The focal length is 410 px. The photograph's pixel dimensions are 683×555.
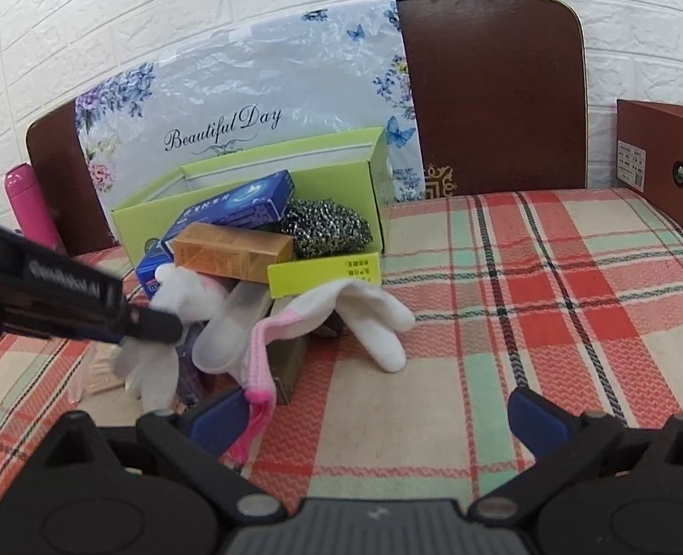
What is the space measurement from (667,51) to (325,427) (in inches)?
23.20

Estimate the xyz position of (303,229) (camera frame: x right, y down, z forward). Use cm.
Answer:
(-2.9, -3.6, 30.4)

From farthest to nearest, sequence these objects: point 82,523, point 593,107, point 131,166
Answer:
point 131,166, point 593,107, point 82,523

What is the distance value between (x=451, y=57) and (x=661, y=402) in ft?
1.307

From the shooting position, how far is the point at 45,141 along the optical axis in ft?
1.731

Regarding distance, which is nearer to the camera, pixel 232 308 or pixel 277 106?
pixel 232 308

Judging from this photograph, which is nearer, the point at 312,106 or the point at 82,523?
the point at 82,523

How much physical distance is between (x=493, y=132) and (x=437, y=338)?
0.964ft

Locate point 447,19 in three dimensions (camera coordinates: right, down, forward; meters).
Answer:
(0.111, -0.291, 0.377)

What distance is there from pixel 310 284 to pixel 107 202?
488 millimetres

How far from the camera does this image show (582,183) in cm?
43.2

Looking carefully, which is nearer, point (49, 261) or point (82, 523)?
point (82, 523)

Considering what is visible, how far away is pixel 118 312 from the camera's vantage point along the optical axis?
140mm

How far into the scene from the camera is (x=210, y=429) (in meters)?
0.098

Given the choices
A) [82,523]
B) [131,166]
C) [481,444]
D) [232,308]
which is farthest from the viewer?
[131,166]

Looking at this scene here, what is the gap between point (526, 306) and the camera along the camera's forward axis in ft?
0.868

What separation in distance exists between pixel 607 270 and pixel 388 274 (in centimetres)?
18.4

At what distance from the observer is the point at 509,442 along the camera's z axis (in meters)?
0.177

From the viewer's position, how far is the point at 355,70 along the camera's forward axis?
422mm

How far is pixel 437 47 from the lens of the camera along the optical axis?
394 millimetres

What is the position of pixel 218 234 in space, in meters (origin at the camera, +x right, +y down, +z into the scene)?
(-0.088, -0.031, 0.282)

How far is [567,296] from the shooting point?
0.263 metres

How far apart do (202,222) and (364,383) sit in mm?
174
